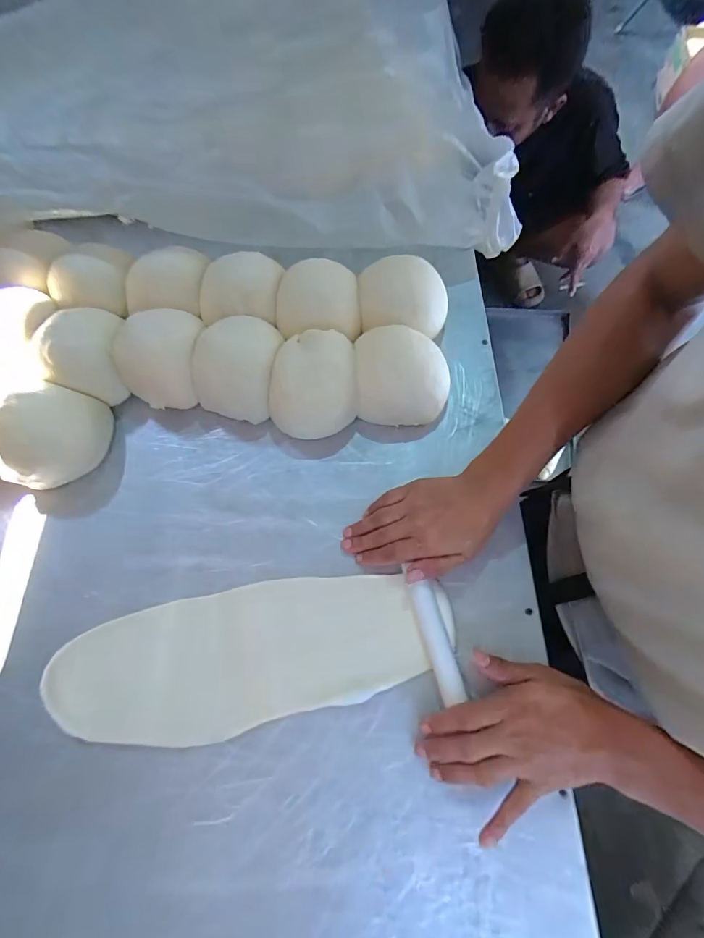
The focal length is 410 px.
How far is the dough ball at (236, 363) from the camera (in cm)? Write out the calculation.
Opposite edges: (238, 315), (238, 421)
True span ≈ 12.4 cm
Span in pixels = 421 - 315 = 106 px
Depth = focal length · true span / span in pixels = 410 · 12.4 / 106 = 48.0 cm
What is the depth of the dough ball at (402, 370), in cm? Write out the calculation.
Opposite edges: (400, 325), (400, 427)
True span ≈ 11.8 cm
Span in pixels = 427 - 325 = 102 px
Depth = focal length · true span / span in pixels = 410 · 11.8 / 102 = 47.4 cm
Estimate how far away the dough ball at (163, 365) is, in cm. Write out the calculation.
Opposite edges: (157, 309), (157, 409)
True span ≈ 11.8 cm
Span in pixels = 409 - 309 = 100 px
Depth = focal length · true span / span in pixels = 410 · 11.8 / 100 = 48.4 cm
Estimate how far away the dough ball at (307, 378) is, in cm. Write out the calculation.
Opposite edges: (312, 330), (312, 440)
True span ≈ 12.6 cm
Span in pixels = 440 - 330 = 110 px
Depth = focal length · true span / span in pixels = 410 · 12.6 / 110 = 47.0 cm
